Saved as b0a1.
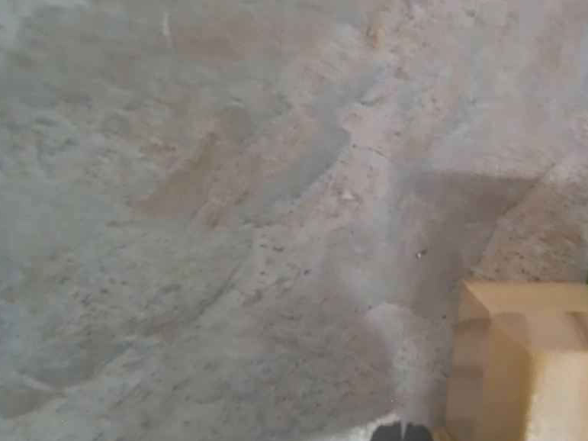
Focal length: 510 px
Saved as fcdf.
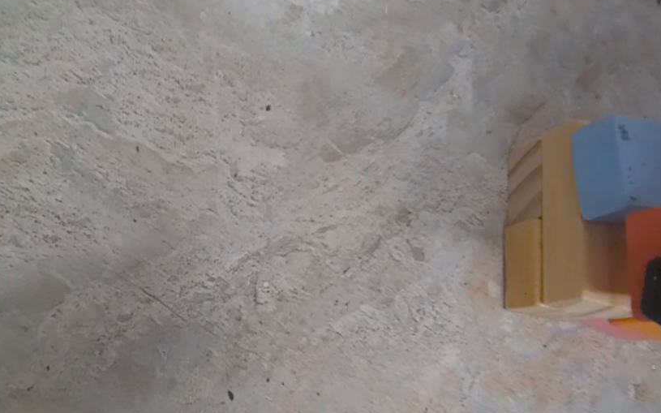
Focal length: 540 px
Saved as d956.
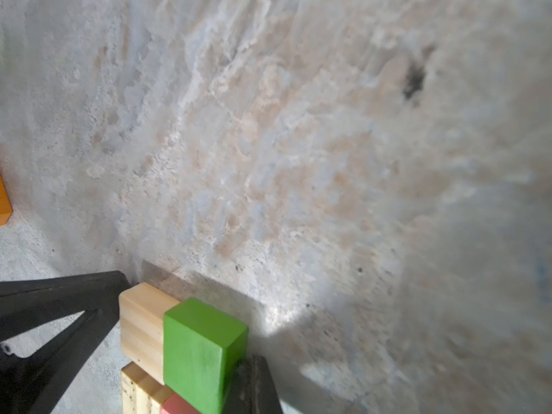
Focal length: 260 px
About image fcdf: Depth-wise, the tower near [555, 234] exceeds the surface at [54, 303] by 8cm.
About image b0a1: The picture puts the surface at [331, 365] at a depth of 11cm.
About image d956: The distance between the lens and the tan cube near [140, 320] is 10cm.
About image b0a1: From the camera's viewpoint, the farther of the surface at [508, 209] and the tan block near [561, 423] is the surface at [508, 209].
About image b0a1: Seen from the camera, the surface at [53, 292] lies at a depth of 10cm.
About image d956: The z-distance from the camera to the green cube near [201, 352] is 9cm.
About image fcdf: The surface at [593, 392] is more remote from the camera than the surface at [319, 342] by 6cm.
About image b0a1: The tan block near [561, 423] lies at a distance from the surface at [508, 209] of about 4cm.
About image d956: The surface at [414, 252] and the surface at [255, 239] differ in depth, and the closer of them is the surface at [414, 252].
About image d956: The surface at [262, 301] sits 9cm from the camera.
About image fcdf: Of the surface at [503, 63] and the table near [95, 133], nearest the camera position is the table near [95, 133].
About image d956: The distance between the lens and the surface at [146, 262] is 12cm.
